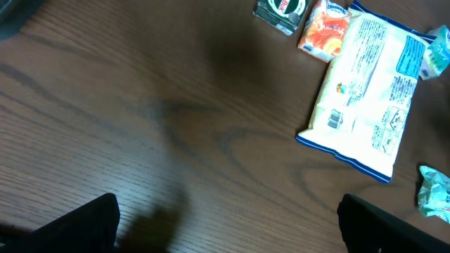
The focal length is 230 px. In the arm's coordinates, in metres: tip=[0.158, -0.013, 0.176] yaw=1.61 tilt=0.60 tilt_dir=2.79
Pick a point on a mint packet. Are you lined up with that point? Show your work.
Mint packet: pixel (433, 196)
Spot straight below the gripper: (186, 168)
Gap right in the picture ≈ 0.369 m
Gap up in the picture ≈ -0.048 m
Picture right, in the arm's axes = (cos(yaw), sin(yaw)) = (cos(1.61), sin(1.61)) = (-0.039, 0.999)
Picture up, in the arm's axes = (-sin(yaw), cos(yaw)) = (-0.999, -0.039)
Move = gap right · picture right + gap up · picture up = 0.369 · (-0.039, 0.999) + (-0.048) · (-0.999, -0.039) = (0.034, 0.371) m
Target = tip + move = (0.158, -0.013) + (0.034, 0.371) = (0.192, 0.358) m
Length of the move = √(0.034² + 0.371²) = 0.373 m
Lined up (within 0.02 m)? 0.373 ≥ 0.02, so no
